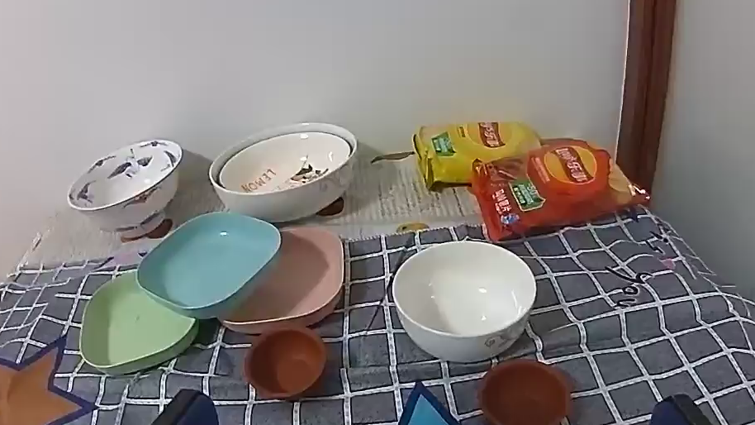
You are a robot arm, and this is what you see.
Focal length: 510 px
Question: To drop the blue-patterned bowl at (128, 180) out of the shot soonest, which way should the camera pan, right or left?
Answer: right

Question: Is the claim 'the orange star at (16, 403) is not on the left side of the photo' correct?
Answer: no

Question: Suppose another picture is butted against this photo's left edge. Is the orange star at (16, 403) nearer that shared border than the opposite edge?
Answer: yes

